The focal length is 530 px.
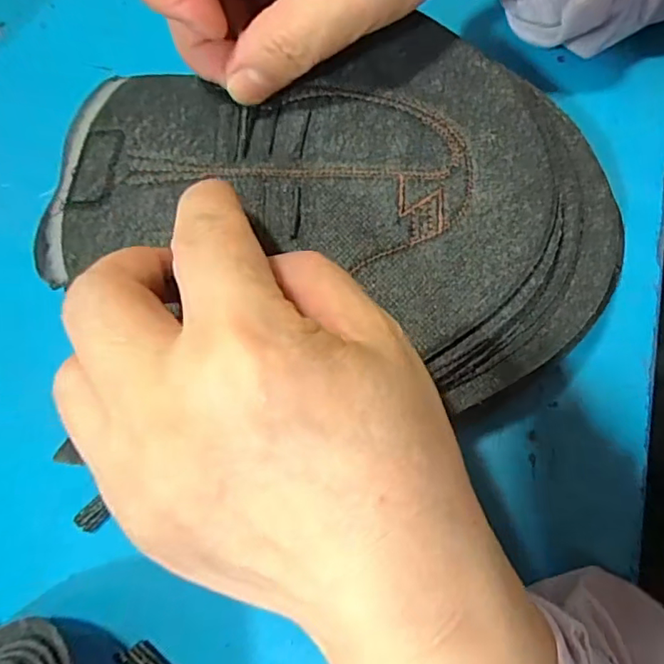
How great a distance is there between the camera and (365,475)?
0.414ft

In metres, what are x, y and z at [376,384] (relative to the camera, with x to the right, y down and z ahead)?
(0.012, 0.012, 0.132)

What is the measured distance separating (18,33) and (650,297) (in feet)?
1.21

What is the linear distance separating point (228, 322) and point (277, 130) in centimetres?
10.8

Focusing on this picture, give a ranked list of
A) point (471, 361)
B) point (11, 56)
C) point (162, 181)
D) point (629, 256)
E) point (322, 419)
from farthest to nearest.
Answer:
point (11, 56)
point (629, 256)
point (162, 181)
point (471, 361)
point (322, 419)

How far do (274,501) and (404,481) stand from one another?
0.03 meters

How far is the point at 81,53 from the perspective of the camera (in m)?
0.32

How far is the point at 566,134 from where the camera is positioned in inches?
8.03

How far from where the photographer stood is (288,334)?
0.12 metres

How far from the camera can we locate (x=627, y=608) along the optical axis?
0.623 ft

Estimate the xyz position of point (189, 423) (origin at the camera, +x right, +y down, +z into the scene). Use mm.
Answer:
(-29, 19, 125)

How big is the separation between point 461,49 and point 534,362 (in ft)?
0.41

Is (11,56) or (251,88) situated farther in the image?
(11,56)

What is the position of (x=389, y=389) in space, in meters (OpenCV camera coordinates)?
(0.015, 0.014, 0.133)

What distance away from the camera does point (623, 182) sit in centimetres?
24.1

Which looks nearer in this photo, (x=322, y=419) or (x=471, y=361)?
(x=322, y=419)

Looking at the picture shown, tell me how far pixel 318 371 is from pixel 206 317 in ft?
0.09

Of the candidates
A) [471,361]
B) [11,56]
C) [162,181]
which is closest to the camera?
[471,361]

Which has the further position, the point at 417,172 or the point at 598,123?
the point at 598,123

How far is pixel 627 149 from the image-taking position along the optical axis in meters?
0.24

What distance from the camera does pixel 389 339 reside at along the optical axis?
0.15m

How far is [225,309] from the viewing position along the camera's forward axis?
0.416 ft
